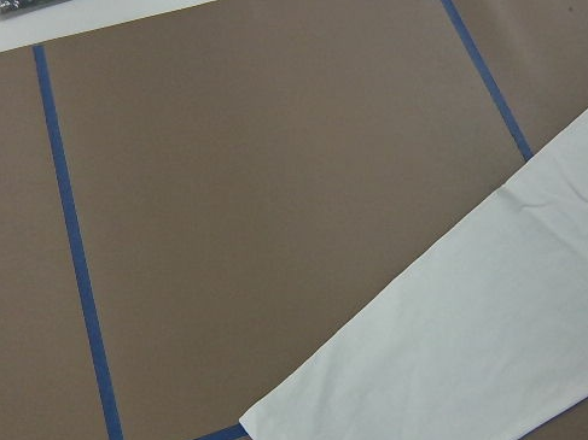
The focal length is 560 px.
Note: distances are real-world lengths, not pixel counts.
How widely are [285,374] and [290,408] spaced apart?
0.03m

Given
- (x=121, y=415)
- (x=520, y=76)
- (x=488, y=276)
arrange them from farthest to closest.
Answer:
(x=520, y=76)
(x=488, y=276)
(x=121, y=415)

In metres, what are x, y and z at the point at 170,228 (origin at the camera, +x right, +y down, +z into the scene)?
(-0.103, 0.007, 0.479)

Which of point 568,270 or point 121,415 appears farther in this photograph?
point 568,270

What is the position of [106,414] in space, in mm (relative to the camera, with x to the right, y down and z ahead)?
(-139, 145, 424)

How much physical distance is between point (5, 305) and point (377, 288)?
11.67 inches

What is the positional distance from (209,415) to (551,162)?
36.5cm

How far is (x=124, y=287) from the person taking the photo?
0.46 meters

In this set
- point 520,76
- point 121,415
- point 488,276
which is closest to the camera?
point 121,415

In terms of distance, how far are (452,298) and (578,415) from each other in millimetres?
130

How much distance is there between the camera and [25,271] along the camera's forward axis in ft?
1.53

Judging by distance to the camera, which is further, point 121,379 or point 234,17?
point 234,17

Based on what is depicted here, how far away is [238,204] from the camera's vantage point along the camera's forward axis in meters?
0.49

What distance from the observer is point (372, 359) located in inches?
17.07

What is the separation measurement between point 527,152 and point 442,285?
6.07 inches

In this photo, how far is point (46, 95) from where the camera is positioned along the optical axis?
530 millimetres

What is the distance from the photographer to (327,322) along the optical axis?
1.466 feet

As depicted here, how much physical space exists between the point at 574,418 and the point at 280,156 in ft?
1.05

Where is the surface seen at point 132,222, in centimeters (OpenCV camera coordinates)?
(-13.6, 0.2, 48.2)

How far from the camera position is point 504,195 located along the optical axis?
0.48 metres

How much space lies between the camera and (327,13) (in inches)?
22.18

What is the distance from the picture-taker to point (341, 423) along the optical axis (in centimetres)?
41.6

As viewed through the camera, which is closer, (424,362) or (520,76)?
(424,362)
